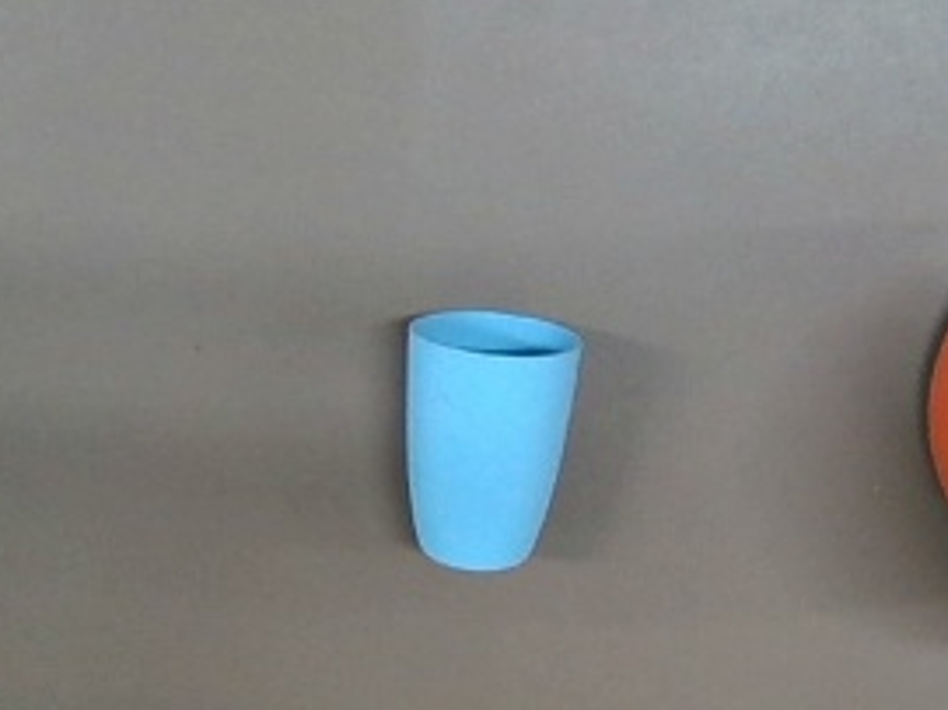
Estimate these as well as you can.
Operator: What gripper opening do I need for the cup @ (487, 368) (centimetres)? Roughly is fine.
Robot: 7
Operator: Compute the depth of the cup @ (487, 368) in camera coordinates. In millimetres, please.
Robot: 581
